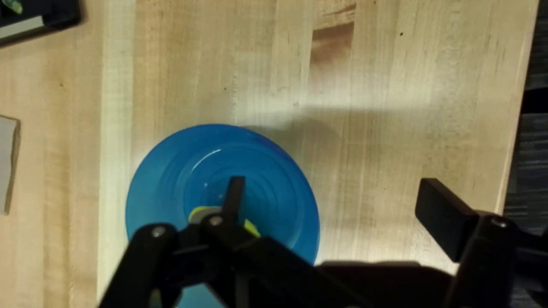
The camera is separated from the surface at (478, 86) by 197 mm.
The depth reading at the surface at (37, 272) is 277 mm.
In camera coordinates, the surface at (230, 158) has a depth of 177 mm.
